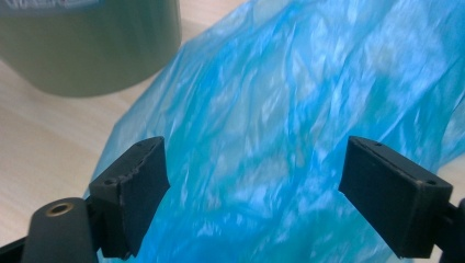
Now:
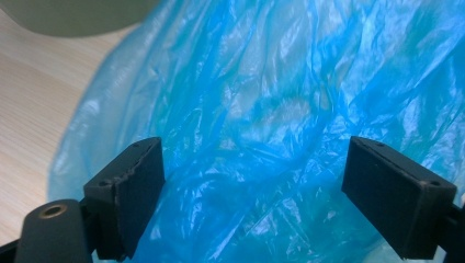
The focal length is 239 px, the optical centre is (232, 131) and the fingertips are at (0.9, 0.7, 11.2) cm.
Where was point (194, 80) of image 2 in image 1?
[183, 138]
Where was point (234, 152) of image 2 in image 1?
[220, 210]
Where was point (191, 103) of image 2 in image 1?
[180, 159]
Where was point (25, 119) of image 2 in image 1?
[36, 178]
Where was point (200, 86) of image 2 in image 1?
[189, 143]
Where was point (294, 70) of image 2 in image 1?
[274, 134]
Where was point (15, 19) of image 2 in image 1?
[28, 81]
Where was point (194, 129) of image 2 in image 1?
[181, 187]
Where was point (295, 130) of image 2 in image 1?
[274, 189]
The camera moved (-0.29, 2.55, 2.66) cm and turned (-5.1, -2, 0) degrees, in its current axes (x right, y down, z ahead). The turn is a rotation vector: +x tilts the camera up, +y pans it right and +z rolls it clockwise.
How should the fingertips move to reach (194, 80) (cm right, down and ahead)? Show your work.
Match in image 1: (183, 138)
Lens distortion: small
Corrected for the turn = (183, 138) rotated by (5.1, 2, 0) degrees = (192, 117)
Parallax in y = 117 - 80 = 37 px
Pixels from centre = 117 - 131 = -14 px
Depth = (focal length × move down - pixels from centre × move ahead) / parallax = (239 × 2.55 - (-14) × 2.66) / 37 = (609.45 - (-37.24)) / 37 = 646.69 / 37 = 17.5 cm
Right of the camera = (x - centre x) × depth / focal length = (194 - 232) × 17.5 / 239 = -2.8 cm
Down from the camera = (y - centre y) × depth / focal length = (80 - 131) × 17.5 / 239 = -3.7 cm
Offset = (right, down, depth) - fingertips = (-2.8, -3.7, 17.5) - (0.9, 0.7, 11.2) = (-3.7, -4.4, 6.3) cm
Would the fingertips close on that exact spot? no
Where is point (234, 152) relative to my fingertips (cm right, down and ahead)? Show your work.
Match in image 1: (220, 210)
Lens distortion: small
Corrected for the turn = (220, 210) rotated by (5.1, 2, 0) degrees = (229, 187)
Parallax in y = 187 - 152 = 35 px
Pixels from centre = 187 - 131 = 56 px
Depth = (focal length × move down - pixels from centre × move ahead) / parallax = (239 × 2.55 - 56 × 2.66) / 35 = (609.45 - 148.96) / 35 = 460.49 / 35 = 13.2 cm
Right of the camera = (x - centre x) × depth / focal length = (234 - 232) × 13.2 / 239 = 0.1 cm
Down from the camera = (y - centre y) × depth / focal length = (152 - 131) × 13.2 / 239 = 1.2 cm
Offset = (right, down, depth) - fingertips = (0.1, 1.2, 13.2) - (0.9, 0.7, 11.2) = (-0.8, 0.5, 2.0) cm
Would the fingertips close on that exact spot? no
